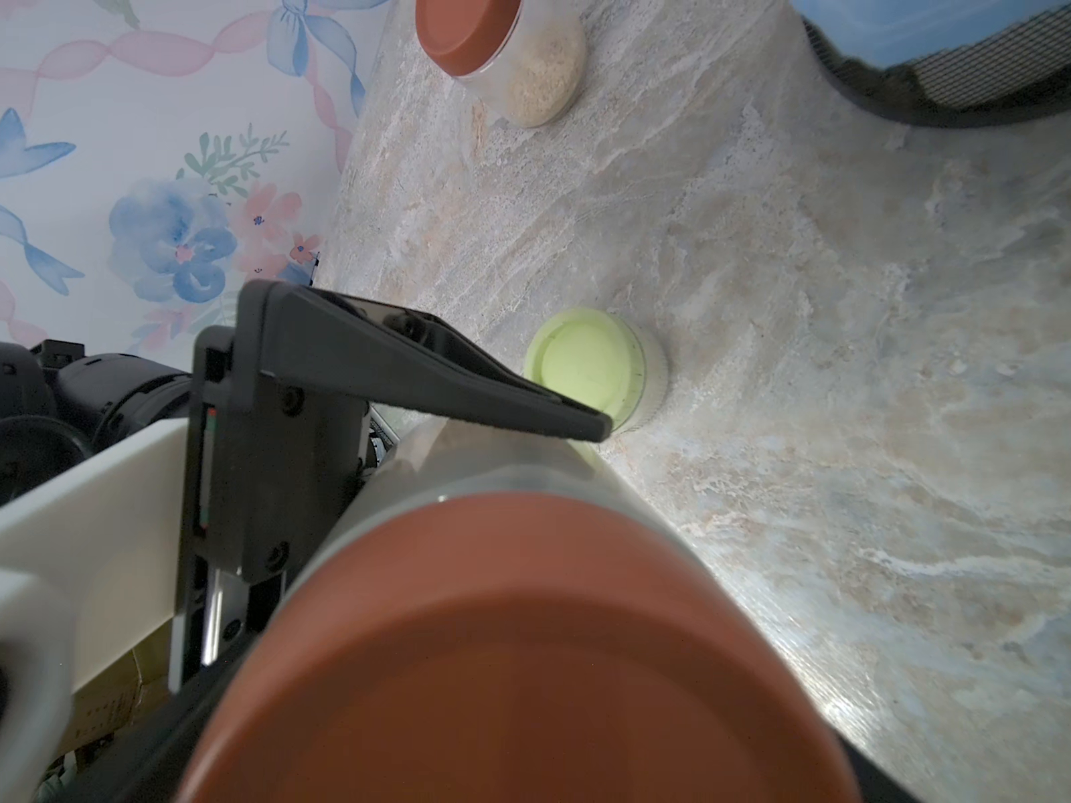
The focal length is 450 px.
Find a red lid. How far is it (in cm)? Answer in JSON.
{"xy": [464, 29], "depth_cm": 29.7}
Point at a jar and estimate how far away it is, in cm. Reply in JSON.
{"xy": [509, 45], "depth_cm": 31.2}
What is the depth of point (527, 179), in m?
0.402
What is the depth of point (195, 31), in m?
0.469
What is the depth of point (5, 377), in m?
0.129
